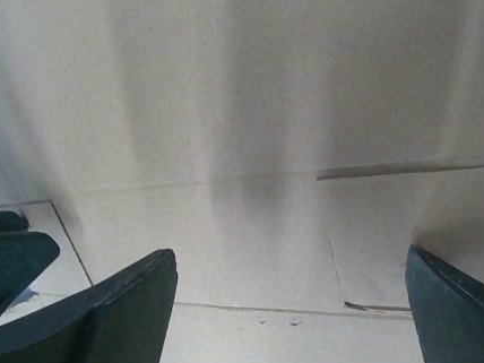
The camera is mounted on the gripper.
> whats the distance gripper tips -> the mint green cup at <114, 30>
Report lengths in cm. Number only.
No mint green cup in view
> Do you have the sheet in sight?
Yep
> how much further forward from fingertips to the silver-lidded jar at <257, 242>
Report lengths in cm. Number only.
Not in this picture
